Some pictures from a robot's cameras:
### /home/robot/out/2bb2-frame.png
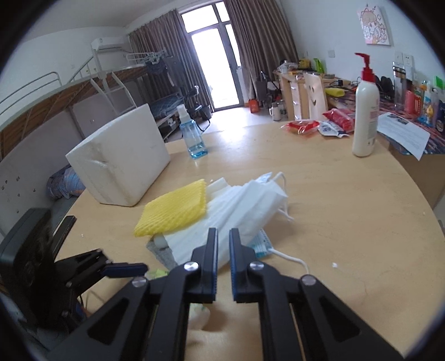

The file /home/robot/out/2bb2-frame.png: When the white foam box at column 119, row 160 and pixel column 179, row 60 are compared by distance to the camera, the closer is the white foam box at column 119, row 160.
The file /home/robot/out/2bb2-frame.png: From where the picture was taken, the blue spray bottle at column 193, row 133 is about 14.1 inches away.
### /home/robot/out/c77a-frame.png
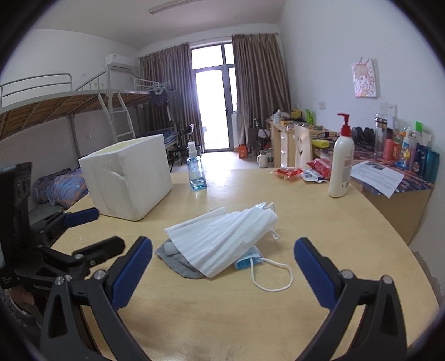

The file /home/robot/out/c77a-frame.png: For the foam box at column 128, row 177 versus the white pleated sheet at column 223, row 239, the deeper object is the foam box.
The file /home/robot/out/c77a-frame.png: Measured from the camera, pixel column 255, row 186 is 17.7 inches away.
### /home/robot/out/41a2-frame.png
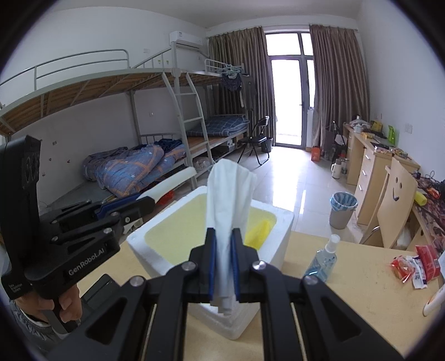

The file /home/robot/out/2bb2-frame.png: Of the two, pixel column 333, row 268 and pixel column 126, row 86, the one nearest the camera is pixel column 333, row 268.
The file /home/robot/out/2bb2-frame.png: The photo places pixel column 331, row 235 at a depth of 6.5 inches.
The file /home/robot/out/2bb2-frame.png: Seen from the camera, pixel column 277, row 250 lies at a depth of 6.9 inches.
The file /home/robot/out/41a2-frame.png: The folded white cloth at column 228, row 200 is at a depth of 5.1 inches.
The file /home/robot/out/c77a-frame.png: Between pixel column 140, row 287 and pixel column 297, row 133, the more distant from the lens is pixel column 297, row 133.
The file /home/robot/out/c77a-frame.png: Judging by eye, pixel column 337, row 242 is 8.9 inches from the camera.
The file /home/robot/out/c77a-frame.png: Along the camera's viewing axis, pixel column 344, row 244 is 8.6 inches out.
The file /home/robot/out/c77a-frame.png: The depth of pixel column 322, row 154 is 26.8 inches.
